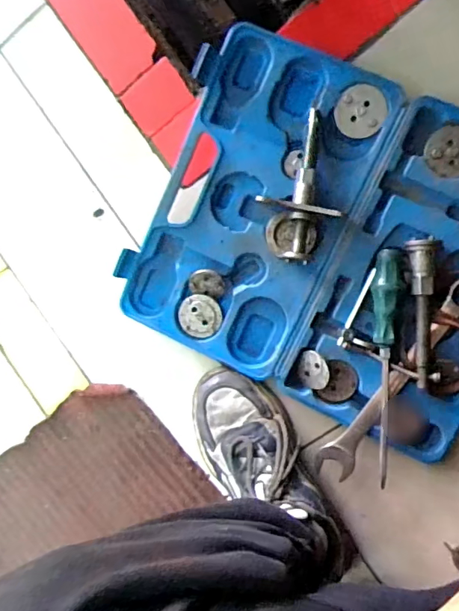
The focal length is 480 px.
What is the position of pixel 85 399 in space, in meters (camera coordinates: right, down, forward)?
(-0.170, 0.111, 0.569)

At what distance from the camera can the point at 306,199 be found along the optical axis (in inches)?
19.43

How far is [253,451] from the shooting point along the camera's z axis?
50.4 centimetres

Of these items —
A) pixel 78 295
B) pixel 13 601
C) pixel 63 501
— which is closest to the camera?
pixel 13 601

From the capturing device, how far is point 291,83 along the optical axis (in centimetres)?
50.7

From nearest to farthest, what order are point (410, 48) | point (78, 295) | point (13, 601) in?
point (13, 601) → point (410, 48) → point (78, 295)

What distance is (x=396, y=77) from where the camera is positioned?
0.493m

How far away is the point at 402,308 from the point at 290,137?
21.8cm

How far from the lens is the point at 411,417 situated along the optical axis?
506mm

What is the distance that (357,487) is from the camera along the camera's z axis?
20.91 inches

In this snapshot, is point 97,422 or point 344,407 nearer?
point 344,407

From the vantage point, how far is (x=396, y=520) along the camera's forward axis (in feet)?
1.768

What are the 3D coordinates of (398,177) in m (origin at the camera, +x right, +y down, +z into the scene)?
(0.176, -0.133, 0.498)

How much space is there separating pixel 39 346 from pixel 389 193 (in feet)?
1.641

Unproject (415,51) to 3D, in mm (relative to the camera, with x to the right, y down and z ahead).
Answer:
(190, -260, 491)

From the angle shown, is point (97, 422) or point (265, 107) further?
point (97, 422)

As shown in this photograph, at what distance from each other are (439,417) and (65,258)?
0.568 meters

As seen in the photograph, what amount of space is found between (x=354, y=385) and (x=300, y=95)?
0.318 meters

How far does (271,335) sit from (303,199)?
0.155m

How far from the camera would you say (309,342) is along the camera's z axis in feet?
1.724

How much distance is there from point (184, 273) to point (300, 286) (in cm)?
13.2

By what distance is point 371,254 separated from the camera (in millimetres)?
510

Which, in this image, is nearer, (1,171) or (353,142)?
(353,142)
